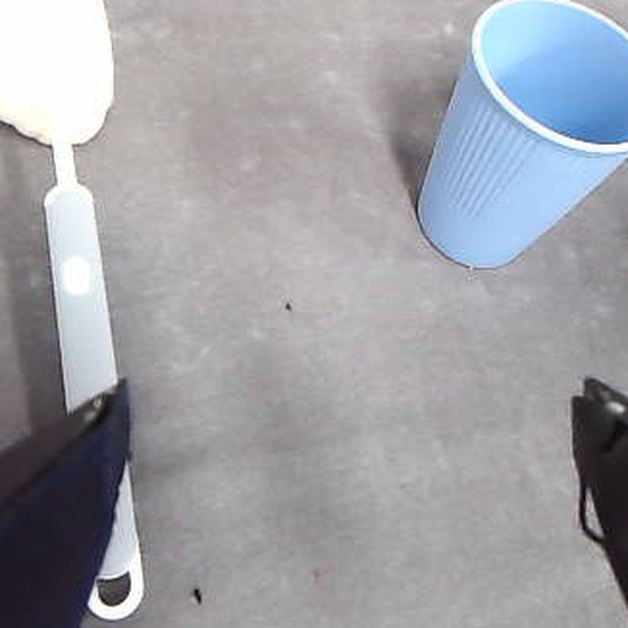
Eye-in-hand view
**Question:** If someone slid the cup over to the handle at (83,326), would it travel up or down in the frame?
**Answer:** down

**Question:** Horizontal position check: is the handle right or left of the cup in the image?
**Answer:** left

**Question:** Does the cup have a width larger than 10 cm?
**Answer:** no

